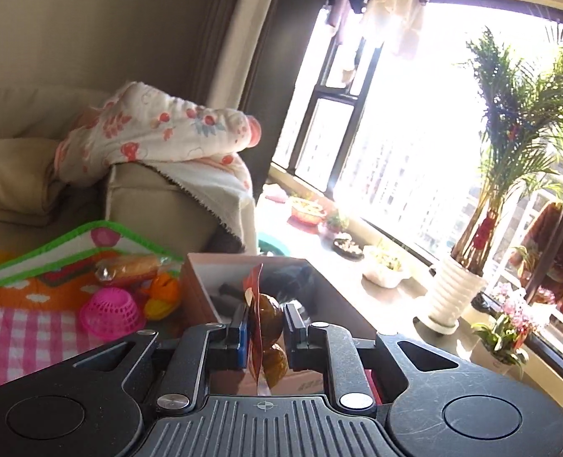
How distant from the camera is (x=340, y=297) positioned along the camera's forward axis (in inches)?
16.44

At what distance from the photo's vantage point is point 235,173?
0.596 meters

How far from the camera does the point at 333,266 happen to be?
2003 mm

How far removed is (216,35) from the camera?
2.489 ft

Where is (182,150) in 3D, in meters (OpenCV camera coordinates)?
(-0.169, -0.136, 0.504)

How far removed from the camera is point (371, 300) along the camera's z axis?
5.719 ft

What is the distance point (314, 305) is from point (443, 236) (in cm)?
208.0

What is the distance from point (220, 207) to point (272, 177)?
3.101m

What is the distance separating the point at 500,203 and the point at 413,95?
130.2 cm

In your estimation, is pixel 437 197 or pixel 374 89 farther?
pixel 374 89

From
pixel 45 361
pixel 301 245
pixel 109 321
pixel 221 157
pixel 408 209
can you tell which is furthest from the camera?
pixel 408 209

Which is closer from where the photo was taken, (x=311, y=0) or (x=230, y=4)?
(x=230, y=4)

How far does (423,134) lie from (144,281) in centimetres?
245.4

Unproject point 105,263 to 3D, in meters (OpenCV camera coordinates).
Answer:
(-0.213, 0.041, 0.332)

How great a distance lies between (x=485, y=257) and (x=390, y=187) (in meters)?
1.210

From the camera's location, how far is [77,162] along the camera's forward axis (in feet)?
1.473

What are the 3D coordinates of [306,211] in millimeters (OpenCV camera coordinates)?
(200, -136, 2508)

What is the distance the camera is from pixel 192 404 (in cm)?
5.8

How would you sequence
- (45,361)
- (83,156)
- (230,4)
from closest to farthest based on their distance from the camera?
(45,361) < (83,156) < (230,4)

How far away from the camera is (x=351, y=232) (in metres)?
2.555

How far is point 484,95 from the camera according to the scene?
4.563 feet

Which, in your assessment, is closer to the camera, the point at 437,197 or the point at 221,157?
the point at 221,157

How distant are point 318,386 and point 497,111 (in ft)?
5.981
